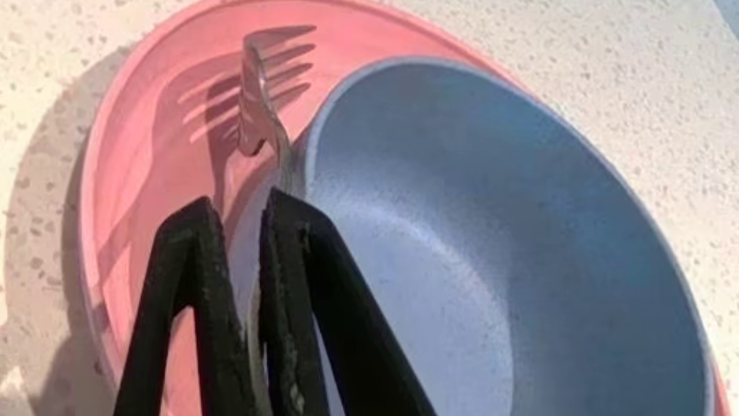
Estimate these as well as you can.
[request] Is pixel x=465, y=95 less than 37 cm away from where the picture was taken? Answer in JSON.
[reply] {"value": true}
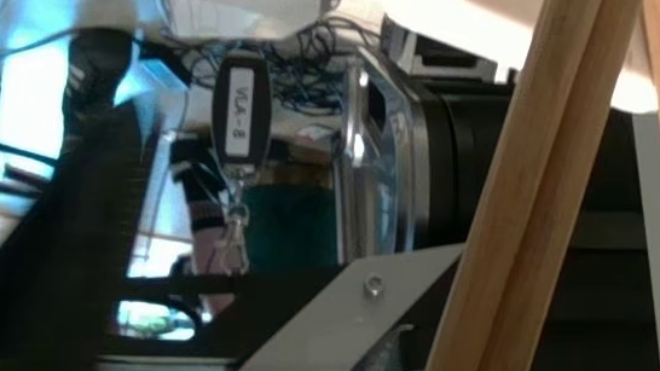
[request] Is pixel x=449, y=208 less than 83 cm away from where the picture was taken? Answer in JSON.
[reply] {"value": true}
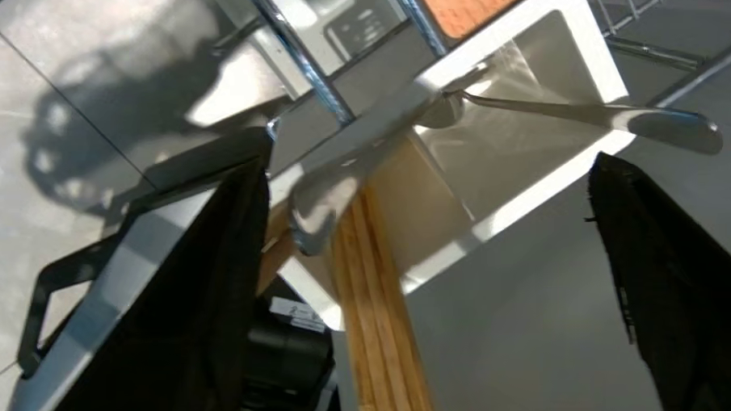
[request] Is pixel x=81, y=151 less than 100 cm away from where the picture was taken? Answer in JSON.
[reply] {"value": true}
